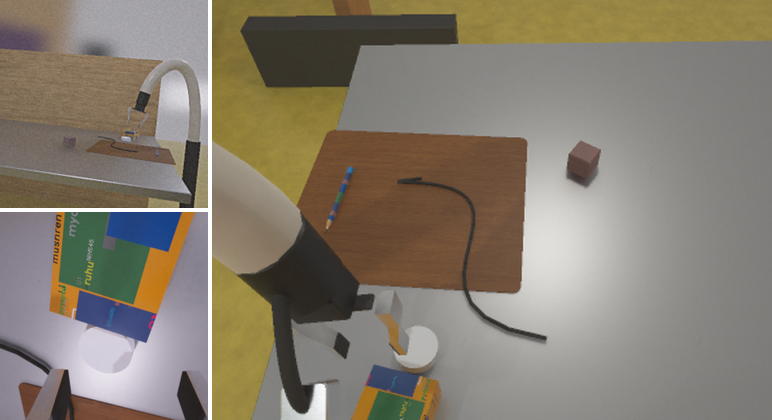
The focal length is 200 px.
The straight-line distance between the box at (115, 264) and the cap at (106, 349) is 99 mm.
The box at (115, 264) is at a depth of 130 mm.
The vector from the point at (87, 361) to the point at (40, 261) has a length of 115 mm.
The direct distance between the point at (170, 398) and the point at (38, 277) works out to 202 mm.
